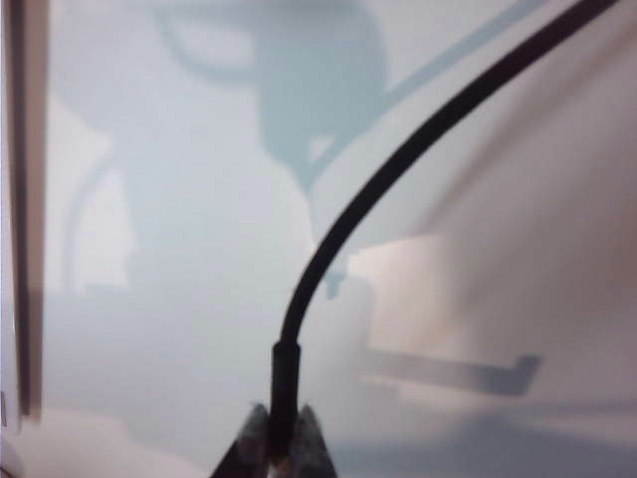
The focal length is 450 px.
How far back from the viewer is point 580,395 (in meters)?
0.147

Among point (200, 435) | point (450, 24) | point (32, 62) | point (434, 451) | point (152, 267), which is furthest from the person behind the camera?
point (200, 435)

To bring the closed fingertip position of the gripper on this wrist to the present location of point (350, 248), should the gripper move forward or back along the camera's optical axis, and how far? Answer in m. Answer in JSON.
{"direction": "forward", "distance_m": 0.038}

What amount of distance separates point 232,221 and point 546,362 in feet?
0.351

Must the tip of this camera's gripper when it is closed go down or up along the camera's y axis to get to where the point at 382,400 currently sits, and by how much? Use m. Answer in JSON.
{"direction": "down", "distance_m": 0.024}

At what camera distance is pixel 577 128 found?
10.3 cm

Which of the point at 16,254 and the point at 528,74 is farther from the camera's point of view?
the point at 16,254

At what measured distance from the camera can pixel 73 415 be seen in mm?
221

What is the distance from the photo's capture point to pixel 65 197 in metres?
0.145

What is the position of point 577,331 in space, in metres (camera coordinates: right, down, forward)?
(0.074, 0.027, 0.133)

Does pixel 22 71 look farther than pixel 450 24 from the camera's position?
Yes

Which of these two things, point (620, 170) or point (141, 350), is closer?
point (620, 170)

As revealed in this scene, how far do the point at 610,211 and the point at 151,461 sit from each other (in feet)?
0.758

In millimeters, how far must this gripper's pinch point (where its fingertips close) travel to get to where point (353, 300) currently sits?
55

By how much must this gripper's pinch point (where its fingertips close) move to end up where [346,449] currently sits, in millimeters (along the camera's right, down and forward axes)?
(18, 52, 95)

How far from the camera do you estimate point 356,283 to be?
0.140 metres

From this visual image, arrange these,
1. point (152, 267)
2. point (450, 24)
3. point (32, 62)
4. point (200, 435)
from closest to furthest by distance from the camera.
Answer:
point (450, 24) → point (32, 62) → point (152, 267) → point (200, 435)

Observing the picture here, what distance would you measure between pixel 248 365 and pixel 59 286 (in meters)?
0.077

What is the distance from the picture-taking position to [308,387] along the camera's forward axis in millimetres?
174

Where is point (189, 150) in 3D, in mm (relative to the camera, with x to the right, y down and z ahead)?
(-38, -24, 127)

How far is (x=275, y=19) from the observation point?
0.103m

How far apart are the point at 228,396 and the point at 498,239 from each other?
4.96 inches

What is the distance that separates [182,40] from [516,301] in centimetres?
11.4

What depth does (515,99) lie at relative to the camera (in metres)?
0.102

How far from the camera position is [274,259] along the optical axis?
0.142 m

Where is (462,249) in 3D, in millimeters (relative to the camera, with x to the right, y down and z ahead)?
(38, 3, 125)

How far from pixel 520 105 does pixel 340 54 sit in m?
0.042
